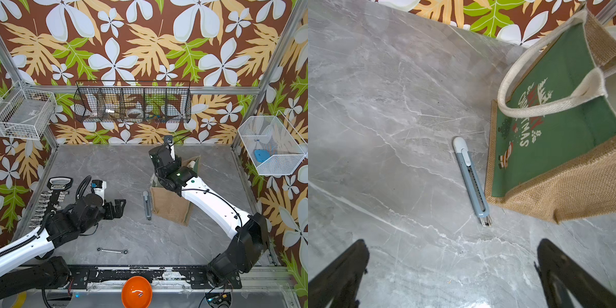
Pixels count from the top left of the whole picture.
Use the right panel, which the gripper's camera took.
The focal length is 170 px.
> How far is it from the fingertips to the art knife at pixel (471, 181)?
(1) 23 centimetres
(2) 12 centimetres
1
> How far does the hand need to go straight ahead to be even with the pouch at pixel (553, 149)?
(1) 20 centimetres
(2) 14 centimetres
2
> Looking down from my wrist, is the pouch at pixel (553, 149) off to my left?
(1) No
(2) Yes
1
